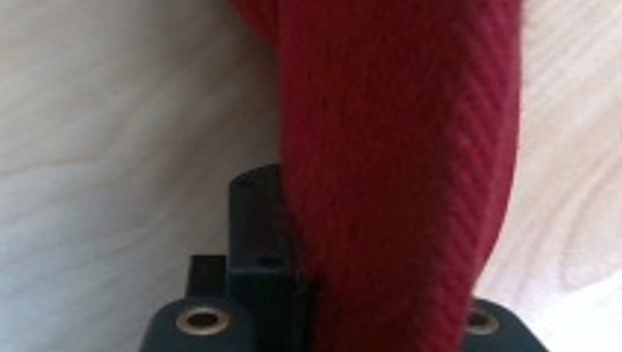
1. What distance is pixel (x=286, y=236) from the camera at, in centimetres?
9.2cm
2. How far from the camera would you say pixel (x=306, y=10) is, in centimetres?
7.8cm
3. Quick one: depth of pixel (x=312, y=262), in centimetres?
8.3cm
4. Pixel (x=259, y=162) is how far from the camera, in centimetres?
19.2cm
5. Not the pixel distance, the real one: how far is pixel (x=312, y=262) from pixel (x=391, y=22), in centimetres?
3.3cm
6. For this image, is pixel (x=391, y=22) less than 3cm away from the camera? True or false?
False
